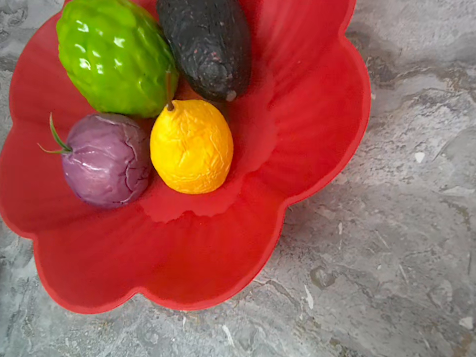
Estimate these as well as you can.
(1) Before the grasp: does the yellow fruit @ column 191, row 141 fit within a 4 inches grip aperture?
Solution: yes
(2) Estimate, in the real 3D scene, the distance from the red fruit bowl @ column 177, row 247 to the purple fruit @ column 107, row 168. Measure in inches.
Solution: 2.4 inches
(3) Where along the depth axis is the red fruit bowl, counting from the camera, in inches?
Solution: 8.4 inches
